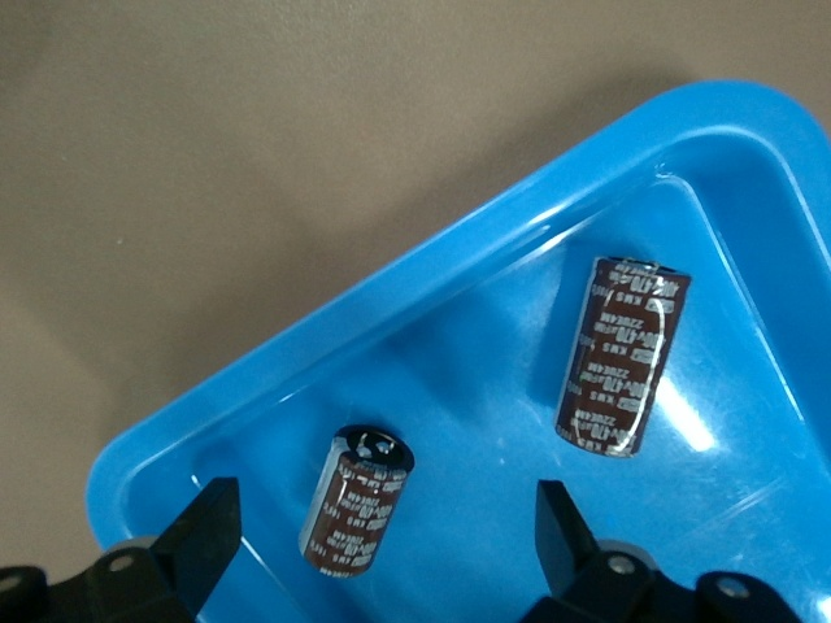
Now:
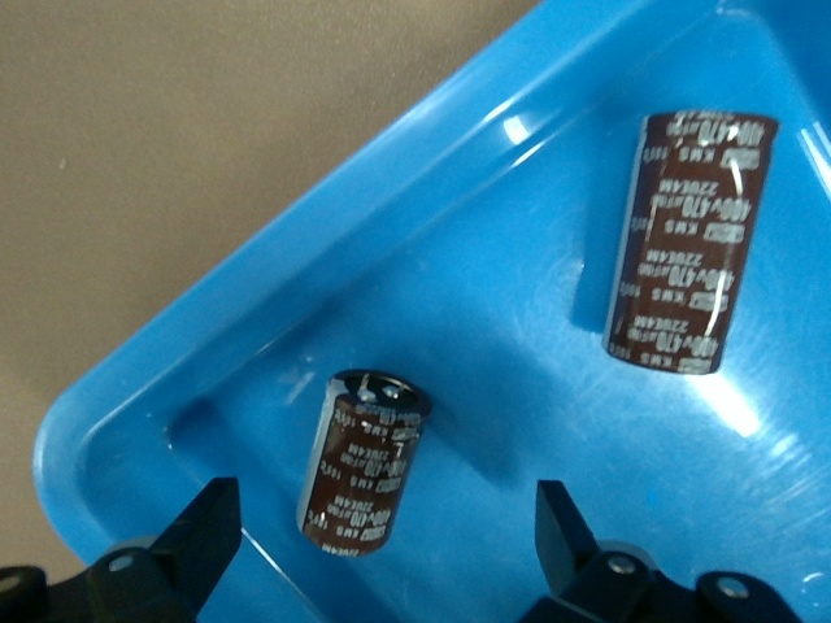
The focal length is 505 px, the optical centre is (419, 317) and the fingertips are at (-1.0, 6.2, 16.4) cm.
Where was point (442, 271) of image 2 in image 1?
[434, 351]
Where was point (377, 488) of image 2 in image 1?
[368, 526]
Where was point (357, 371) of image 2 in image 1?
[357, 427]
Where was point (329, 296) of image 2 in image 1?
[343, 365]
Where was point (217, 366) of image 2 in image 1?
[242, 416]
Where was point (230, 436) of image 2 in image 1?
[245, 470]
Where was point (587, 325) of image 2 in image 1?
[543, 401]
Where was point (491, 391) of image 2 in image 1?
[463, 448]
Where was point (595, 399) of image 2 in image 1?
[546, 458]
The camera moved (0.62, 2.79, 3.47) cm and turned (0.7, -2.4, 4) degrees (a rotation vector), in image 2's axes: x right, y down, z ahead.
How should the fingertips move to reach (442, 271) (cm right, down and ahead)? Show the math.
In image 1: (434, 351)
Lens distortion: small
Corrected for the turn = (434, 351) rotated by (-0.7, 2.4, -4) degrees = (458, 355)
Disparity in y = 355 - 271 = 84 px
Pixels from centre = 355 - 317 = 38 px
Depth = (focal length · move down - pixels from centre · move ahead) / disparity = (505 · 2.79 - 38 · 3.47) / 84 = (1408.95 - 131.86) / 84 = 1277.09 / 84 = 15.2 cm
Right of the camera = (x - centre x) · depth / focal length = (442 - 419) · 15.2 / 505 = 0.7 cm
Down from the camera = (y - centre y) · depth / focal length = (271 - 317) · 15.2 / 505 = -1.4 cm
From the fingertips = (right, down, depth) - fingertips = (0.7, -1.4, 15.2) - (-1.0, 6.2, 16.4) = (1.7, -7.6, -1.2) cm
Between the fingers? no
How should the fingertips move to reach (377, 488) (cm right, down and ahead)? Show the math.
In image 1: (368, 526)
Lens distortion: small
Corrected for the turn = (368, 526) rotated by (-0.7, 2.4, -4) degrees = (404, 535)
Disparity in y = 535 - 488 = 47 px
Pixels from centre = 535 - 317 = 218 px
Depth = (focal length · move down - pixels from centre · move ahead) / disparity = (505 · 2.79 - 218 · 3.47) / 47 = (1408.95 - 756.46) / 47 = 652.49 / 47 = 13.9 cm
Right of the camera = (x - centre x) · depth / focal length = (377 - 419) · 13.9 / 505 = -1.2 cm
Down from the camera = (y - centre y) · depth / focal length = (488 - 317) · 13.9 / 505 = 4.7 cm
From the fingertips = (right, down, depth) - fingertips = (-1.2, 4.7, 13.9) - (-1.0, 6.2, 16.4) = (-0.2, -1.5, -2.5) cm
Between the fingers? maybe
